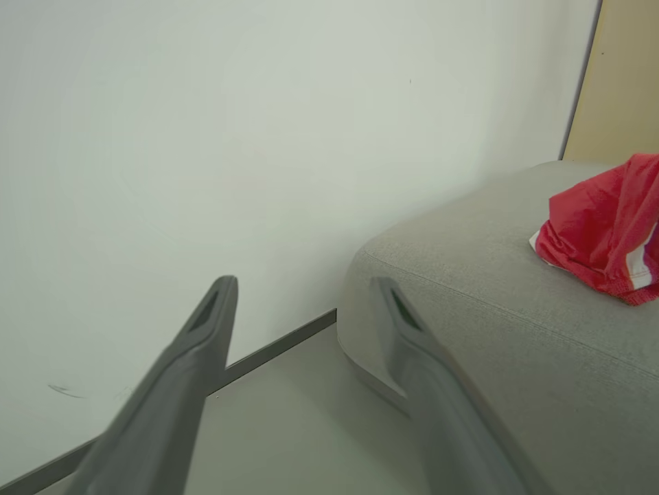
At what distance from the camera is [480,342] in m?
0.457

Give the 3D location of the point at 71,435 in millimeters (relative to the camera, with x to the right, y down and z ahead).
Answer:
(-465, 340, 545)

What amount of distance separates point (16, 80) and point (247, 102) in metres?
0.323

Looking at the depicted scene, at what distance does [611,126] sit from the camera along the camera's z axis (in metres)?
1.259

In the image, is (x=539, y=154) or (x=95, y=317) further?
(x=539, y=154)

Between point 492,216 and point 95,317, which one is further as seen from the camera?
point 492,216

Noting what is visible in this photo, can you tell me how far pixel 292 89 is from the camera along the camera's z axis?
637mm

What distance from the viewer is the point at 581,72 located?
4.818 feet

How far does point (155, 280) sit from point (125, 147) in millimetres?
228

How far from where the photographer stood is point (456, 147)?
1.064 m

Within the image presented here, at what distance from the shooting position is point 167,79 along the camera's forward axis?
0.498 meters

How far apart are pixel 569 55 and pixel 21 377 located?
1.958 m

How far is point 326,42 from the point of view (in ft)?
2.139

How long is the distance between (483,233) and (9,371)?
0.793m

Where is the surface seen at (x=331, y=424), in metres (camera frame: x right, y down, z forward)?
(0.005, 0.365, 0.671)

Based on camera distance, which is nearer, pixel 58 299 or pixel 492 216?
pixel 58 299

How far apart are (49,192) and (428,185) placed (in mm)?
916

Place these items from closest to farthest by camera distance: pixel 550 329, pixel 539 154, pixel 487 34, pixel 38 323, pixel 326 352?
pixel 550 329 → pixel 38 323 → pixel 326 352 → pixel 487 34 → pixel 539 154

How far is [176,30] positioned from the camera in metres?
0.486

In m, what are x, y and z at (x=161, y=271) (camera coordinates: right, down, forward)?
(-0.300, 0.043, 0.577)

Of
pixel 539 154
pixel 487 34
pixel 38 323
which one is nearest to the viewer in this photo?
pixel 38 323

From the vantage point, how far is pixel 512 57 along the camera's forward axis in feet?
3.633

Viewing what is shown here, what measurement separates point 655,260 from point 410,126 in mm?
637
